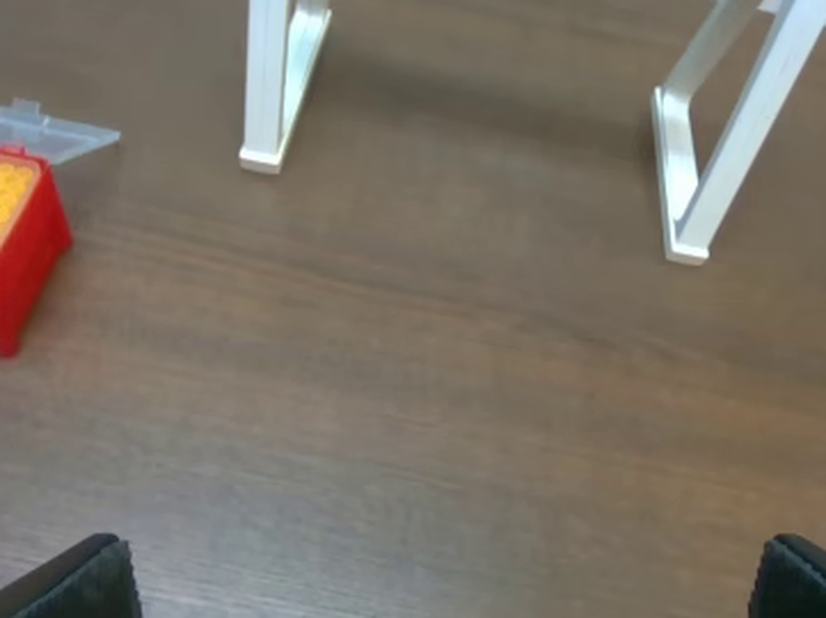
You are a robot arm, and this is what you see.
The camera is 356 mm above the tabletop.
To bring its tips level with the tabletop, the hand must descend 257 mm.
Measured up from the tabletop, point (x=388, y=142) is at 0 mm.
